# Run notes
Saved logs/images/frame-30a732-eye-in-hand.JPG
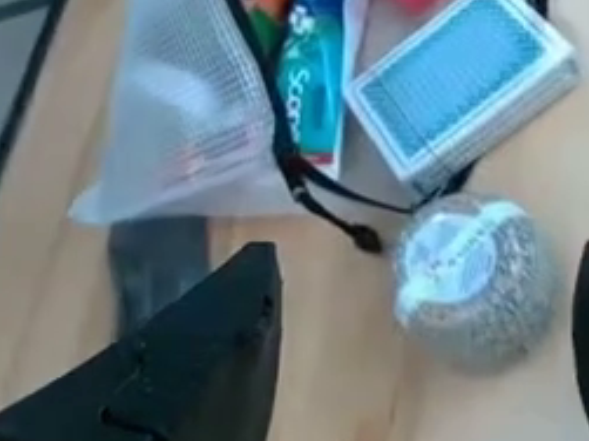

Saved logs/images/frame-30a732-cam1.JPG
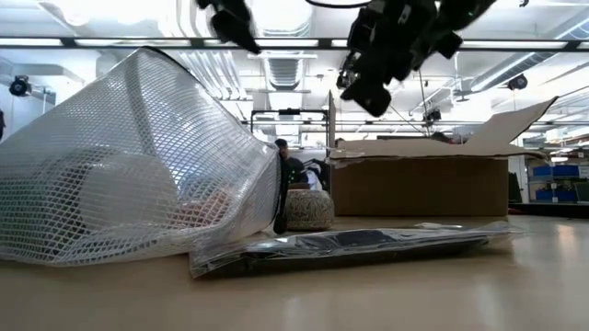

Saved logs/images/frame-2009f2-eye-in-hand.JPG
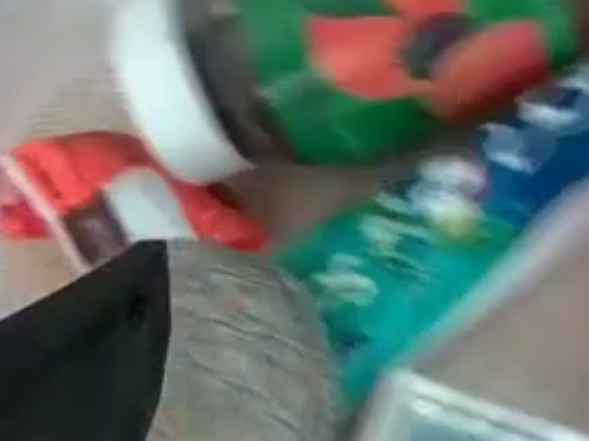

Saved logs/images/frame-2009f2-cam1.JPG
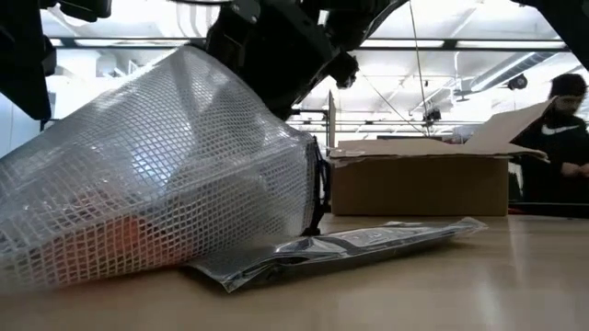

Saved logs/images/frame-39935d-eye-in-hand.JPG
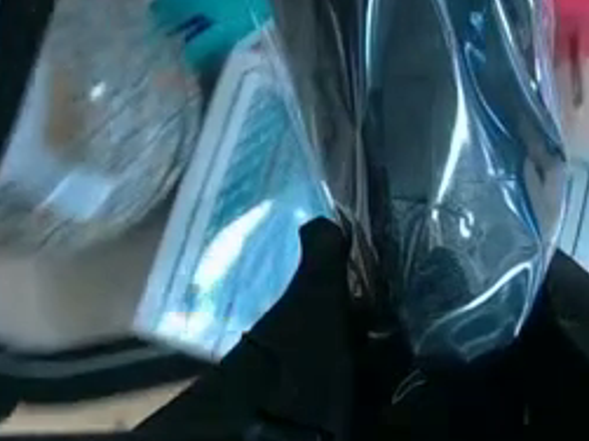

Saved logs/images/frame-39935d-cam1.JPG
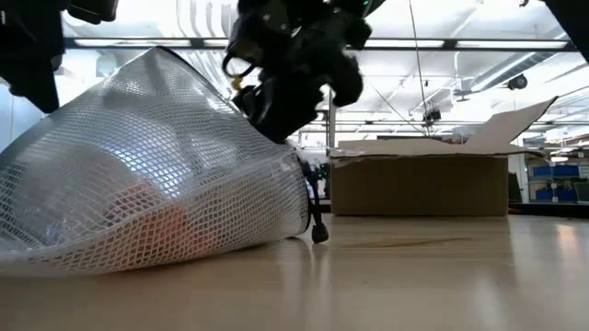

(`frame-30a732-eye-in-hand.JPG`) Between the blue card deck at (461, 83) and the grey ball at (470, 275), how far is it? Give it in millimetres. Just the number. 102
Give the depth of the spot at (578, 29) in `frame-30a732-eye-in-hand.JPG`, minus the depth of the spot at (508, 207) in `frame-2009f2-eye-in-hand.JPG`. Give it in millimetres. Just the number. 153
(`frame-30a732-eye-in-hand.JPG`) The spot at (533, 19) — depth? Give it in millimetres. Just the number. 320
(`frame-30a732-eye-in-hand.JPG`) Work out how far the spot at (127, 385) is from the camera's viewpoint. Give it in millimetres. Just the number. 68
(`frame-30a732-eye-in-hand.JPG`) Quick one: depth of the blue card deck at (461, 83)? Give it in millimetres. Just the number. 329
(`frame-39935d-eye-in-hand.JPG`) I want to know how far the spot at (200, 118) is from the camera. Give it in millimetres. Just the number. 186
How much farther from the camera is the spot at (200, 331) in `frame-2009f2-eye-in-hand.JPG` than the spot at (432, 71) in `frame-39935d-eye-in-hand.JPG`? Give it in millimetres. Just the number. 89
